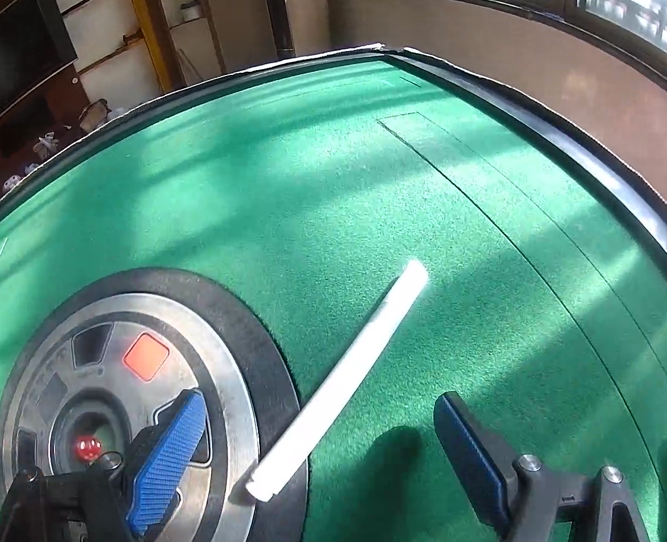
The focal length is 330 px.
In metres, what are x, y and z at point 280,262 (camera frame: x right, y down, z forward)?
(-0.030, -0.005, 0.182)

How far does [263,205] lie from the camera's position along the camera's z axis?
0.707 ft

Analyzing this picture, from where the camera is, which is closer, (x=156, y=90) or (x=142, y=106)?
(x=142, y=106)

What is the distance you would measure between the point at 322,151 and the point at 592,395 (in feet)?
0.817

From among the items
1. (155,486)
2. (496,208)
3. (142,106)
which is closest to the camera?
(155,486)

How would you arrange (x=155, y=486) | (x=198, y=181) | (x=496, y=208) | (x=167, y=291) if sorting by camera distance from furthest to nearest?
(x=198, y=181), (x=496, y=208), (x=167, y=291), (x=155, y=486)

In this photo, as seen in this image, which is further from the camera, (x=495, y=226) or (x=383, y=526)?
(x=495, y=226)

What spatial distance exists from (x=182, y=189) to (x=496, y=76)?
3.780 ft

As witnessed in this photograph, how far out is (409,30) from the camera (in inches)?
45.70

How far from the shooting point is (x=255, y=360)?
0.145 metres

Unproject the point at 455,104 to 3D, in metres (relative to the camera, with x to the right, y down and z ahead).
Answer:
(0.134, -0.185, 0.309)

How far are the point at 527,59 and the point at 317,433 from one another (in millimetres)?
1164

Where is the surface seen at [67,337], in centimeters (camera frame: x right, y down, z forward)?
(-17.6, 3.9, 16.0)

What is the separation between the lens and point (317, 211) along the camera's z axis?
0.207 m

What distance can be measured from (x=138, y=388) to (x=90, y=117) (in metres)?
2.224

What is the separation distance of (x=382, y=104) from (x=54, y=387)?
0.375 metres

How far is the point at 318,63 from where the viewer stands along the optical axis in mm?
409

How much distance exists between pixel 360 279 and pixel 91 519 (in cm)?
15.4

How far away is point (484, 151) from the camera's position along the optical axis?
0.245 metres

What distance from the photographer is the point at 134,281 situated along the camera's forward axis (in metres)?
0.184

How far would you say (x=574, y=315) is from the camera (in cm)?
14.4

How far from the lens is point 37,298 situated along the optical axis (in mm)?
187

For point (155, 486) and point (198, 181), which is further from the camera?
point (198, 181)
